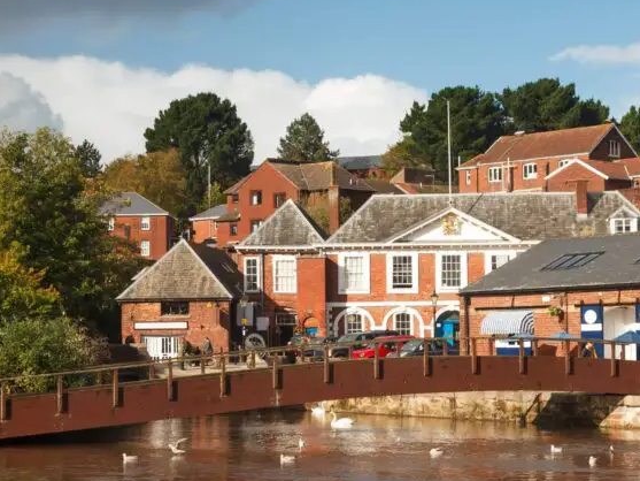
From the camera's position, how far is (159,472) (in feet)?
107

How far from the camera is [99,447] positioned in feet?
127

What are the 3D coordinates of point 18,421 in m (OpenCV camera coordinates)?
(-7.93, 4.78, 34.79)

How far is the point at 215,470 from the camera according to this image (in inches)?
1312

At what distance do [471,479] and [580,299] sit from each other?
20843 mm

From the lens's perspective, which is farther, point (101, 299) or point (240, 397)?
point (101, 299)

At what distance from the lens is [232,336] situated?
236 feet

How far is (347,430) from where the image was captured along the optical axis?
147 ft

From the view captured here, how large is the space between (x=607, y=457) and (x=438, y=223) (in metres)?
35.8

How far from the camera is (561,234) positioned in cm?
7166

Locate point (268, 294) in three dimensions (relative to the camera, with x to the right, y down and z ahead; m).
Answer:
(-2.85, 2.94, 73.67)

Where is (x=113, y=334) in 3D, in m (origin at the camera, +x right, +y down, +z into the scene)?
(-12.28, 5.57, 78.83)

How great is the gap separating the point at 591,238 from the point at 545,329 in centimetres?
591

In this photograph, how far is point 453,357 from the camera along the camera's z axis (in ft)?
131

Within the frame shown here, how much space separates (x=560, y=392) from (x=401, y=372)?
8.35m

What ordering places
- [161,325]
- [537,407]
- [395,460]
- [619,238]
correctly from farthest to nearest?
[161,325]
[619,238]
[537,407]
[395,460]

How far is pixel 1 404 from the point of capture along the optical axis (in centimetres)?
3448

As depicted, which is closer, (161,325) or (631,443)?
(631,443)

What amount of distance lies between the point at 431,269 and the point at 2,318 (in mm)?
29956

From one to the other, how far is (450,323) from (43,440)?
33.5 m

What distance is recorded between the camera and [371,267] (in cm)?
7209

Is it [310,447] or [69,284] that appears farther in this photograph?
[69,284]

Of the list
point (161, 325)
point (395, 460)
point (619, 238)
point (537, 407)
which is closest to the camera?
point (395, 460)
